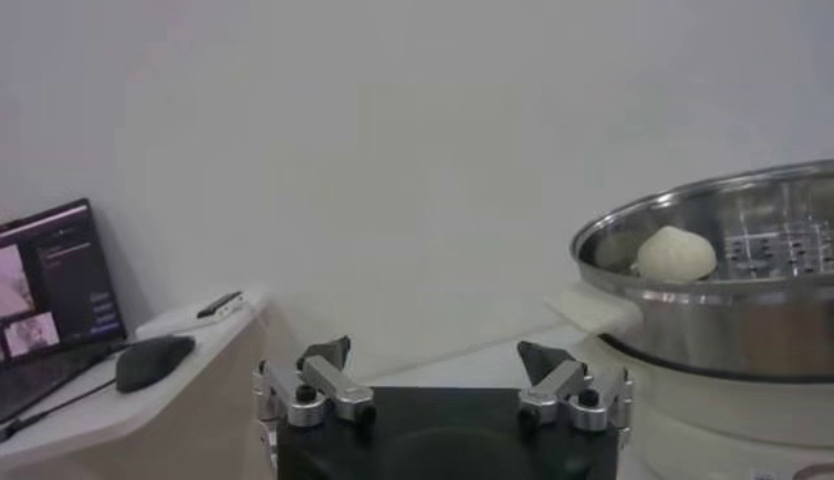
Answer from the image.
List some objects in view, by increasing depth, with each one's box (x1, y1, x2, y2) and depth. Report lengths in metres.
metal steamer pot: [550, 160, 834, 383]; 0.271 m
white electric cooker: [546, 160, 834, 480]; 0.295 m
white steamed bun: [637, 226, 717, 283]; 0.436 m
black computer mouse: [116, 335, 195, 393]; 0.499 m
laptop: [0, 198, 126, 423]; 0.740 m

